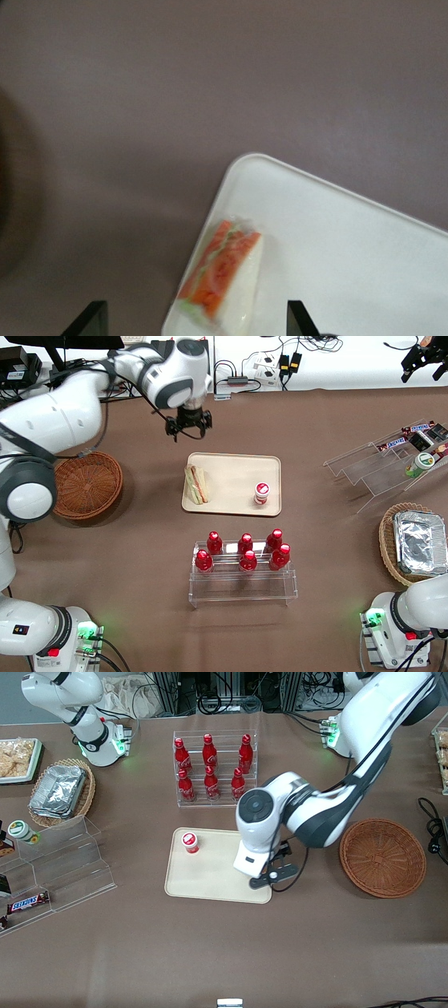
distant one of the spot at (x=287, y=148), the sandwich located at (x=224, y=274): spot at (x=287, y=148)
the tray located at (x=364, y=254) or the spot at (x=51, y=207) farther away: spot at (x=51, y=207)
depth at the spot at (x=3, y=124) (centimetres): 40
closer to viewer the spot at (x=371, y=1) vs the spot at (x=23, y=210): spot at (x=371, y=1)
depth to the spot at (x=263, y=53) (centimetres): 35
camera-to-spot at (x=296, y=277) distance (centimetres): 35
